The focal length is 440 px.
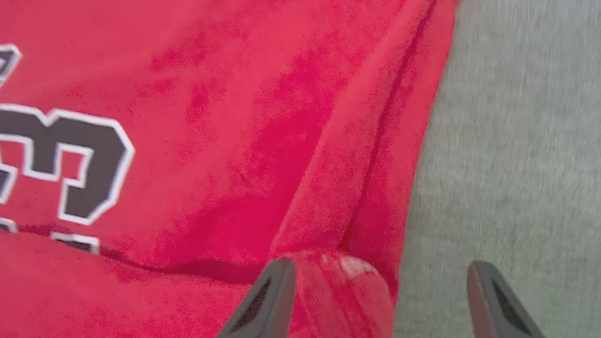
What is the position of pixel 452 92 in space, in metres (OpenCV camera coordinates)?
(0.062, -0.032, 0.175)

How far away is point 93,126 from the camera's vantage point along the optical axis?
0.649ft

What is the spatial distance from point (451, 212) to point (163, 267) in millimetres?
110

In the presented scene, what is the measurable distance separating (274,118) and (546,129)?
0.108 m

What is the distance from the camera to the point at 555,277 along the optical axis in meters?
0.144

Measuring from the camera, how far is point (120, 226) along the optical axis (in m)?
0.178

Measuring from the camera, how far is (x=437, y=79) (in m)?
0.173

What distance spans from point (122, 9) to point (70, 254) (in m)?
0.112

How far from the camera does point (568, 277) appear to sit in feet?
0.468

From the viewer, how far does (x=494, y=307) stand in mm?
83

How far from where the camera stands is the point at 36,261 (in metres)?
0.178

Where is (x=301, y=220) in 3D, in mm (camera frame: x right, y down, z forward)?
(0, 17, 149)

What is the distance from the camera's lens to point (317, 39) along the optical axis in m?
0.185

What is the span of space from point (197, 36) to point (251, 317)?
14.2cm

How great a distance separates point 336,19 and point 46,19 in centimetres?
14.0

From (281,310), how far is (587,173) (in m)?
0.132

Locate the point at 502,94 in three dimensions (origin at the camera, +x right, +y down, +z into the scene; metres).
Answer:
(0.082, -0.031, 0.170)

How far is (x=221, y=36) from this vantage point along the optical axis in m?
0.196
